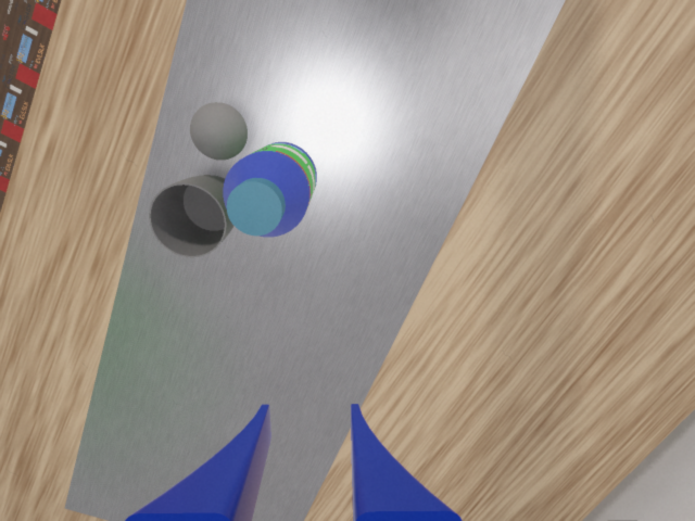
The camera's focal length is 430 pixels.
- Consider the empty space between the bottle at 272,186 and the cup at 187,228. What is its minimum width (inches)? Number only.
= 0.3
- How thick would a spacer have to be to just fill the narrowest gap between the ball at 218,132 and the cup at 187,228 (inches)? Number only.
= 0.5
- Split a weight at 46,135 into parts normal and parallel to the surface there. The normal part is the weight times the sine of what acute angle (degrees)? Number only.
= 90
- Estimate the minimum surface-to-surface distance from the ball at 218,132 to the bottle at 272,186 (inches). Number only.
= 0.3
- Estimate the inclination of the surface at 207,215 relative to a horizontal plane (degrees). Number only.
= 0
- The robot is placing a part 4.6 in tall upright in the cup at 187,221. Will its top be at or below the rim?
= No
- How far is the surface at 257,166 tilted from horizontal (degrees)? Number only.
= 59
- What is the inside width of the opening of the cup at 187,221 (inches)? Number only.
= 1.9
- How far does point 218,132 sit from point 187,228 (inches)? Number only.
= 3.3
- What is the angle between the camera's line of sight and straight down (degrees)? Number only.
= 20
